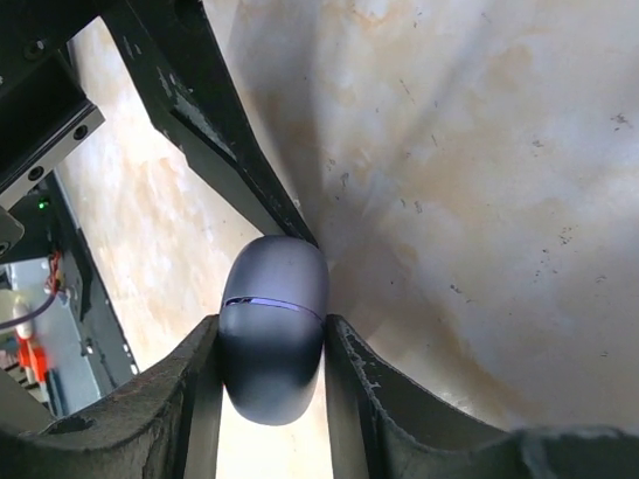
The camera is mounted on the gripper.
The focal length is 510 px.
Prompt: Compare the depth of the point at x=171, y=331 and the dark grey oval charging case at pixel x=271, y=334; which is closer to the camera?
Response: the dark grey oval charging case at pixel x=271, y=334

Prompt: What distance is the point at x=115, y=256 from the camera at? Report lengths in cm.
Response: 35.9 centimetres

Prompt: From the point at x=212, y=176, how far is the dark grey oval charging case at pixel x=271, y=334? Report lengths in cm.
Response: 6.9 centimetres

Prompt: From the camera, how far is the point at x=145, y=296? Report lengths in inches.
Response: 12.5 inches

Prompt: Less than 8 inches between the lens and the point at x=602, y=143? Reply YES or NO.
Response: YES

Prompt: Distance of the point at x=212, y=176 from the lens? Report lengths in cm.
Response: 16.4 centimetres

